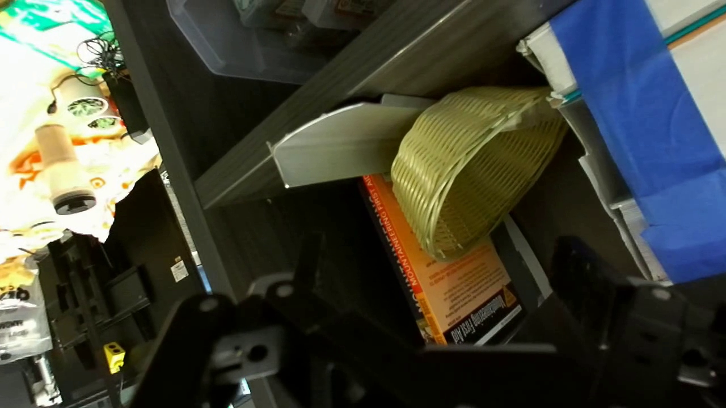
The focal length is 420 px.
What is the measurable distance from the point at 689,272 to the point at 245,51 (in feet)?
1.41

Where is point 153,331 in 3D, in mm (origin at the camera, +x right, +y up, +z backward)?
(-1002, -610, -1989)

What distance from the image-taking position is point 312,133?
0.26 metres

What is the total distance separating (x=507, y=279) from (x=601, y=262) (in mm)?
320

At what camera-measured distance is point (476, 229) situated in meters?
0.42

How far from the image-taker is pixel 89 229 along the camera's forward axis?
114.3cm

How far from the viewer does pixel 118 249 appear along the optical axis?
2103 millimetres

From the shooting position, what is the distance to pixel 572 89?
26.8 cm

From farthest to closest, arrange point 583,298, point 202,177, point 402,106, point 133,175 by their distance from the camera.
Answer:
point 133,175, point 202,177, point 402,106, point 583,298

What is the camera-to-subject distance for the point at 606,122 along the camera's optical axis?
256 mm

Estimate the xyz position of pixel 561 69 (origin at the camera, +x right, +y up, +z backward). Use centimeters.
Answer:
(12.7, 8.6, -26.6)

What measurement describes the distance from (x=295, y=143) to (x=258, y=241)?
14.0 centimetres

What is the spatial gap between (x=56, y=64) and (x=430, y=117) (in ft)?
2.73

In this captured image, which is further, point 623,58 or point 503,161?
point 503,161

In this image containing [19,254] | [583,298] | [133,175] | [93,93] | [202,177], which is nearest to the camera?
[583,298]

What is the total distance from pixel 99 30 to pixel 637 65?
2.813 ft

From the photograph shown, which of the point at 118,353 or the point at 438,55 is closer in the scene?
the point at 438,55

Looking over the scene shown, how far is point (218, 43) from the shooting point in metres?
0.42

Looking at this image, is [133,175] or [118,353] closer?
[133,175]

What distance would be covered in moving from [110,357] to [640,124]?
2.41 metres

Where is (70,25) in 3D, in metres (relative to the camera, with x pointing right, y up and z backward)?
(-0.507, 0.309, -0.719)

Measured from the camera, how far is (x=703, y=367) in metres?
0.11

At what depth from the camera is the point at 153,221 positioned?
1993 millimetres
